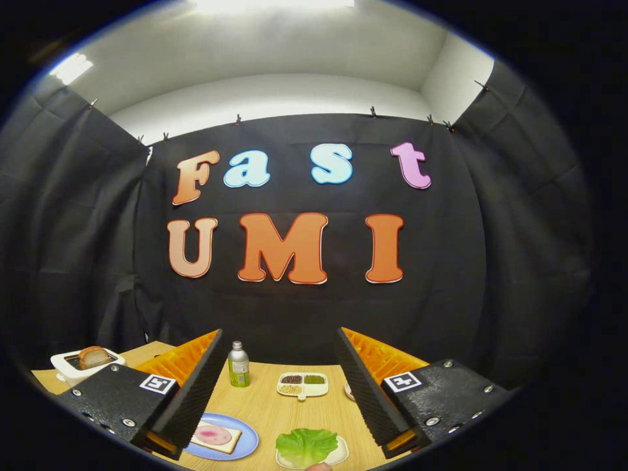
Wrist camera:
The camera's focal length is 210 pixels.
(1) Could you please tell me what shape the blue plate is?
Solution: The blue plate is round.
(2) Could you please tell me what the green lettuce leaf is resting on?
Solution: The lettuce leaf is resting on a white plate.
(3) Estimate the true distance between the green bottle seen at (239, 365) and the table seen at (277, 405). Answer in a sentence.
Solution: A string stretched from the green bottle seen at (239, 365) to the table seen at (277, 405) would measure 18.2 cm.
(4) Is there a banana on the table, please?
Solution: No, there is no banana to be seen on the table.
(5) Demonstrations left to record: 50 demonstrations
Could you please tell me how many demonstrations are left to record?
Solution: There are 50 demonstrations left to record.
